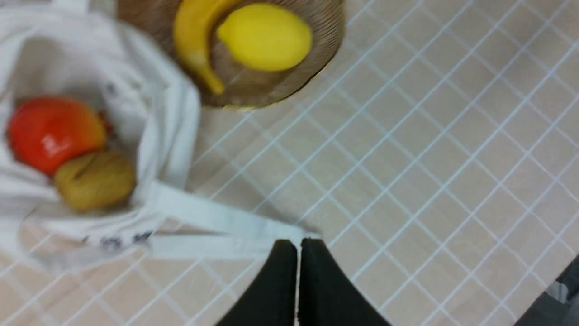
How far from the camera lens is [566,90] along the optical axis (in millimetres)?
454

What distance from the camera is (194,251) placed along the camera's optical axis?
0.41m

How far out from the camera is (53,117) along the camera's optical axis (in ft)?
1.12

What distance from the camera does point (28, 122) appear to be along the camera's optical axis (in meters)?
0.34

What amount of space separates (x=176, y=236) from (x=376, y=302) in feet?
0.69

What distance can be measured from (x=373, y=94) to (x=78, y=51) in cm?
29.4

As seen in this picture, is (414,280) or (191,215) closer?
(191,215)

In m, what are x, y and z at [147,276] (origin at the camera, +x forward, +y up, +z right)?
(0.406, -0.107, -0.142)

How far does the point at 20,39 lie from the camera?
33.7cm

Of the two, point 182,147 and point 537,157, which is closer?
point 182,147

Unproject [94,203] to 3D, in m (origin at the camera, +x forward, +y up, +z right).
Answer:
(0.345, -0.030, -0.166)

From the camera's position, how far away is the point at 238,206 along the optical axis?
1.379ft

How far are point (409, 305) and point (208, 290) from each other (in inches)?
7.86

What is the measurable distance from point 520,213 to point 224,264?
30.9 cm

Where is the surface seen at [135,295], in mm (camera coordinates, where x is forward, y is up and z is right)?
(402, -125, -153)

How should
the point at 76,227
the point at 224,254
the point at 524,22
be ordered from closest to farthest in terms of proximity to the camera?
the point at 76,227, the point at 224,254, the point at 524,22

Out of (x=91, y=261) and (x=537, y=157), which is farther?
(x=537, y=157)

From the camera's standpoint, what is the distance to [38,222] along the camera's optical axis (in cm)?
33.4

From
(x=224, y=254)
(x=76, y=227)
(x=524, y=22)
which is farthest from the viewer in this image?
(x=524, y=22)

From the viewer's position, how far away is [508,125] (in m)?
0.45

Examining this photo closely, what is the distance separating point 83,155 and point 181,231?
0.12 m

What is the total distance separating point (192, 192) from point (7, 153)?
0.534 ft

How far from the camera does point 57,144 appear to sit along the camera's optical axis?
0.34 metres
